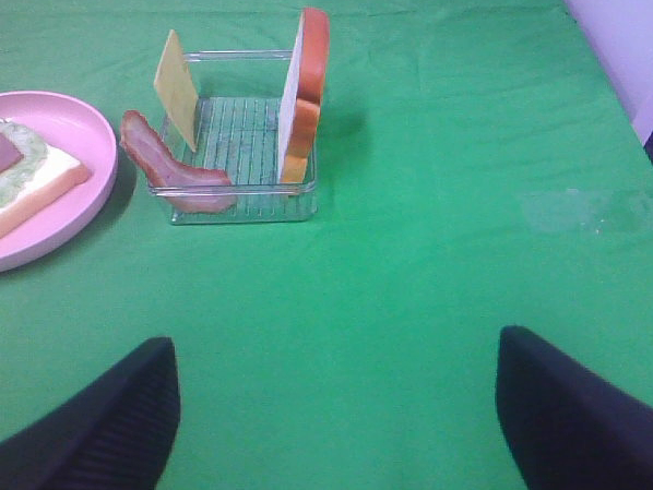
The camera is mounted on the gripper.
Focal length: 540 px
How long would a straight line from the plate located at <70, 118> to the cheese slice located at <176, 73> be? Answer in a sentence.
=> I get 0.113 m.
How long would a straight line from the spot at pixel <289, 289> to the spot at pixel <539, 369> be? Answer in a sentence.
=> I get 0.331 m.
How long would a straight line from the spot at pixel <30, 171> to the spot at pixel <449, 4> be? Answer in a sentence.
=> I get 0.520 m.
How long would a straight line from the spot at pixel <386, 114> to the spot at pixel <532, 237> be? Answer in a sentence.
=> I get 0.196 m.
